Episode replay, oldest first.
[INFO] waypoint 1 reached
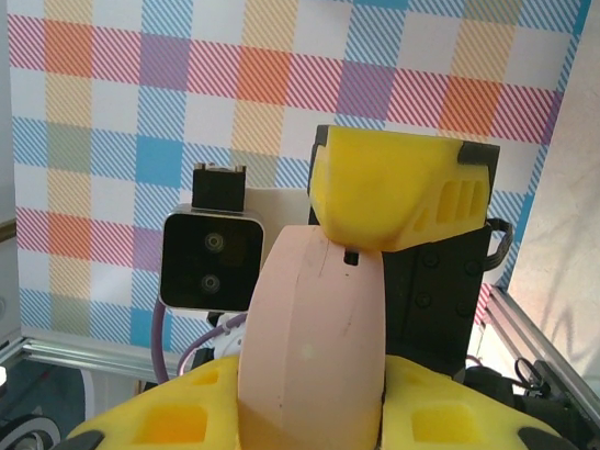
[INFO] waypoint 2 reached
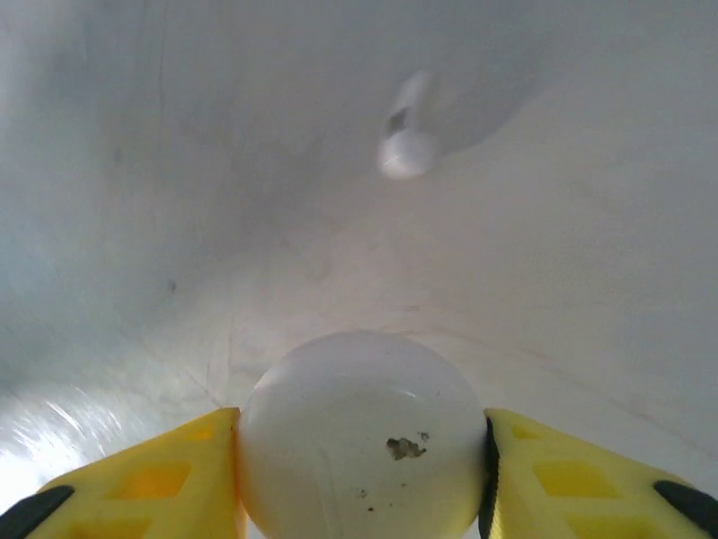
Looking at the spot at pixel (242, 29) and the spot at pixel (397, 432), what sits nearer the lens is the spot at pixel (397, 432).
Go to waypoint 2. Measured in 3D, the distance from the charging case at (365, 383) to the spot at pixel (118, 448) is 16.6 cm.
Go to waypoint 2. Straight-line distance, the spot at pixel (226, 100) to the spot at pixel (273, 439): 13.4 cm.
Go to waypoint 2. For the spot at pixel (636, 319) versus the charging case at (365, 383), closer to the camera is the charging case at (365, 383).
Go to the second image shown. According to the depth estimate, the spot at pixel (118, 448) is 19.4 cm from the camera.
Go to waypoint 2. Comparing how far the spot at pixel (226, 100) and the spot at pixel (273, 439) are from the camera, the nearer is the spot at pixel (273, 439).
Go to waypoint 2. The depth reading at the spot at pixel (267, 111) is 16.2 cm.
